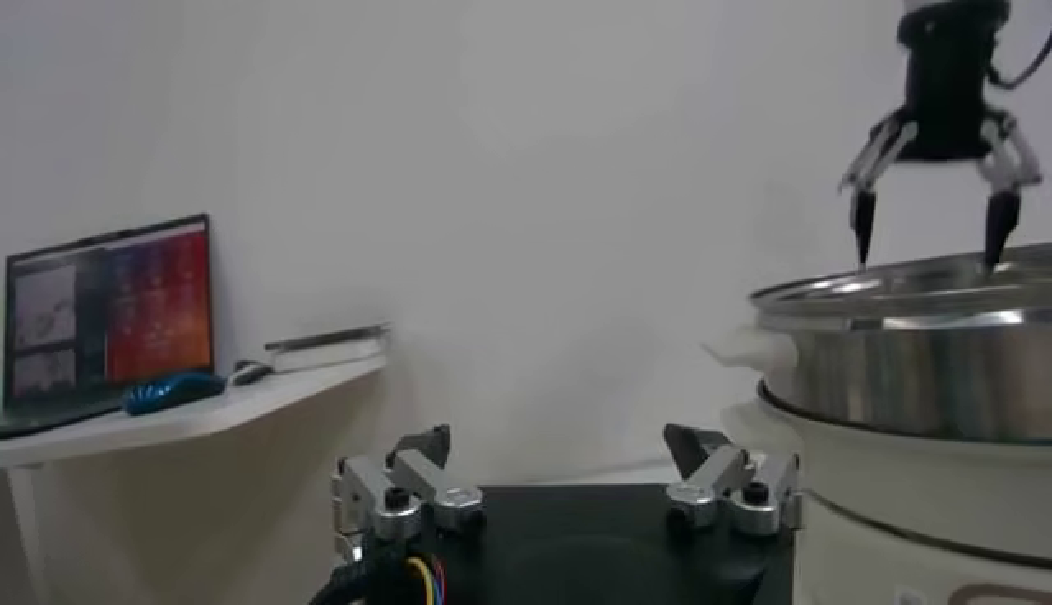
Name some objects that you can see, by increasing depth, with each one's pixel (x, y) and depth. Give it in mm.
1. white electric steamer pot: [914, 400]; 254 mm
2. blue computer mouse: [173, 390]; 511 mm
3. book: [308, 352]; 672 mm
4. laptop: [87, 321]; 797 mm

